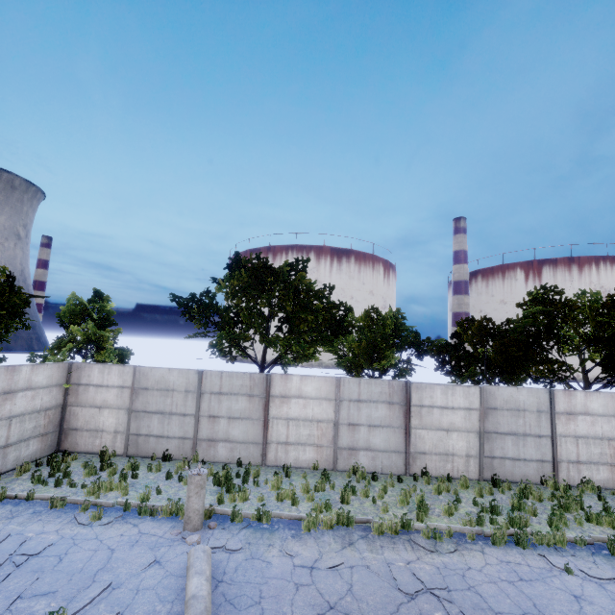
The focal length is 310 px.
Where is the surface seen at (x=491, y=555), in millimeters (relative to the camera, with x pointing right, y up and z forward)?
(4586, -6191, 7664)

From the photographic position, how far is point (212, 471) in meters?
11.4

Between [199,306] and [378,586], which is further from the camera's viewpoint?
[199,306]

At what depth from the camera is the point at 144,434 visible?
1285cm

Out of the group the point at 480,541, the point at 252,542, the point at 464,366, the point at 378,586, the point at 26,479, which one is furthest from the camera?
the point at 464,366

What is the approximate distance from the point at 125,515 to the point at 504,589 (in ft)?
31.2

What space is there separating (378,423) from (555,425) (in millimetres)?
7085

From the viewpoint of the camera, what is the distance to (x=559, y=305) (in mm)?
17125

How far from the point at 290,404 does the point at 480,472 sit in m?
8.01

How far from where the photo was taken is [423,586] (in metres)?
6.48

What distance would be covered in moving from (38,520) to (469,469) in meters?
14.2

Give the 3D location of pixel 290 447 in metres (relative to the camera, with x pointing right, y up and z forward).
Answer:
(-0.69, -5.74, 12.63)

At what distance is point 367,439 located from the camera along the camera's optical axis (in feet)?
41.3

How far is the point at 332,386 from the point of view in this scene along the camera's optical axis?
12883 mm

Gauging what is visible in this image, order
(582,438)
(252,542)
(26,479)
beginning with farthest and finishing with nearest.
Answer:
(582,438), (26,479), (252,542)

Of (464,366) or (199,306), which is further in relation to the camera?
(464,366)

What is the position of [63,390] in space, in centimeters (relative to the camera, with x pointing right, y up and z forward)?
(-1034, -353, 1305)

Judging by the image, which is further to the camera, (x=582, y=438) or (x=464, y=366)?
(x=464, y=366)

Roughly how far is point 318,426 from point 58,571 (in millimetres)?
8494

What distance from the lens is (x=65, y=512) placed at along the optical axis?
28.1 feet

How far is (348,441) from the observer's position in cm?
1259

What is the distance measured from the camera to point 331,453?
12.6 meters

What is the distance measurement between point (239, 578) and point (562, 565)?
762cm
